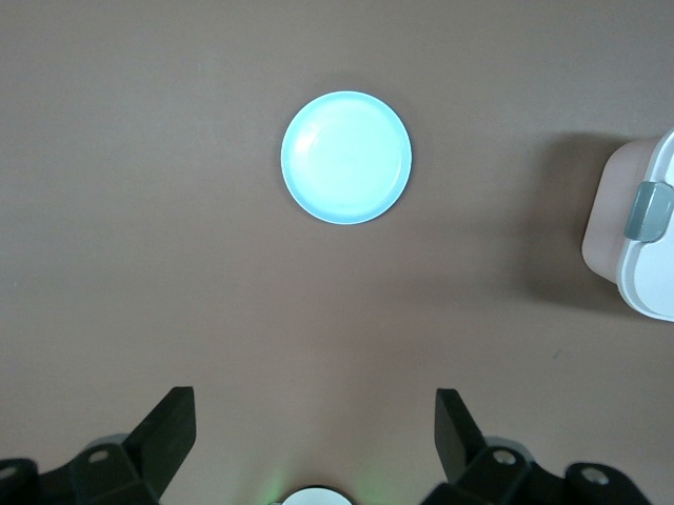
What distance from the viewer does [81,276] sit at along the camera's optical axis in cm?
64.8

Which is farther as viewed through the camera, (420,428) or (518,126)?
(420,428)

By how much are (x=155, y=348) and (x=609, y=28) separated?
2.691 ft

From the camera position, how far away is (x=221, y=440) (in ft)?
2.31

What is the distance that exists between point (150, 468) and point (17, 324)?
731 millimetres

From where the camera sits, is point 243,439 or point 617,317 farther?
point 243,439

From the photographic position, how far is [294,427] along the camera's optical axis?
69.2cm

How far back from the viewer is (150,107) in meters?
0.59

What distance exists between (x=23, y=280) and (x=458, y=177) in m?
0.70

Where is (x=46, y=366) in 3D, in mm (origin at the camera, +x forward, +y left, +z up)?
(684, 496, -186)

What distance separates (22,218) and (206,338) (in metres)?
0.34

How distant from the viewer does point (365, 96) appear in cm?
55.9

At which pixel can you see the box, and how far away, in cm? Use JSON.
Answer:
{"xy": [642, 237], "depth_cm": 44.8}

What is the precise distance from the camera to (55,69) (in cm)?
58.3

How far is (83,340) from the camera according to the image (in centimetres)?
67.1

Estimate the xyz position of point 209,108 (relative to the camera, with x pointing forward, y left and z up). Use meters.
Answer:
(0.587, 0.190, 0.214)

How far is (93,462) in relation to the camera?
10.3 centimetres
